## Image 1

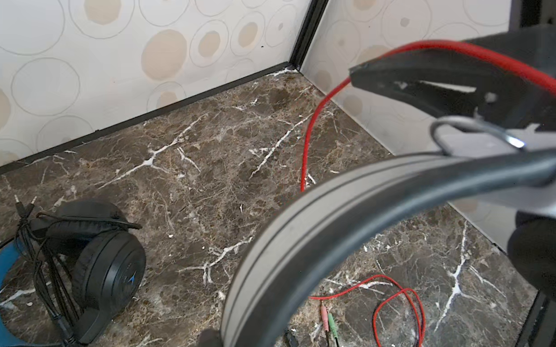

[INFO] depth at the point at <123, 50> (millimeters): 504
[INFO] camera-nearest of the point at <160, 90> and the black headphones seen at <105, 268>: black headphones seen at <105, 268>
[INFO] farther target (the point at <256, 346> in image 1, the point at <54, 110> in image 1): point at <54, 110> in image 1
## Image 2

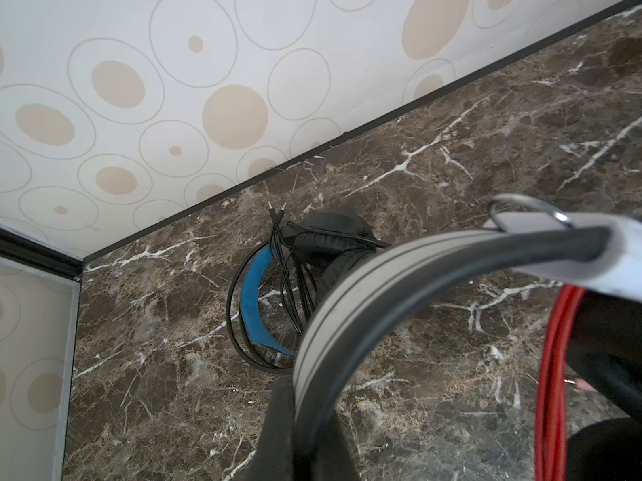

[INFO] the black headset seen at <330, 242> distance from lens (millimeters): 306
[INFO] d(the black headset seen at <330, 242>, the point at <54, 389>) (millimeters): 535
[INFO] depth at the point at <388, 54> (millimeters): 439
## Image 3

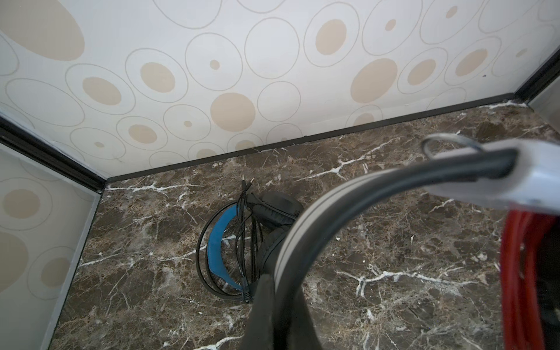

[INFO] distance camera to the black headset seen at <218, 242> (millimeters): 397
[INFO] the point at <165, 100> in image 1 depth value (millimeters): 656
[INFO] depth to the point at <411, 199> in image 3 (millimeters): 406
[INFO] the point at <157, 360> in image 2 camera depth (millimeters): 387
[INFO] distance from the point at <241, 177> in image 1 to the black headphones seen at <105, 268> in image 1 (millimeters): 307
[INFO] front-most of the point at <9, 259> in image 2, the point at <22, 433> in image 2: point at <22, 433> in image 2
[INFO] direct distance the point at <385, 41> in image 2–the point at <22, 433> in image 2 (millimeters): 774
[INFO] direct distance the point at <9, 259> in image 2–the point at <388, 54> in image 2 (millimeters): 709
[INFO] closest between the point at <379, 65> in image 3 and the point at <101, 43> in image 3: point at <101, 43> in image 3
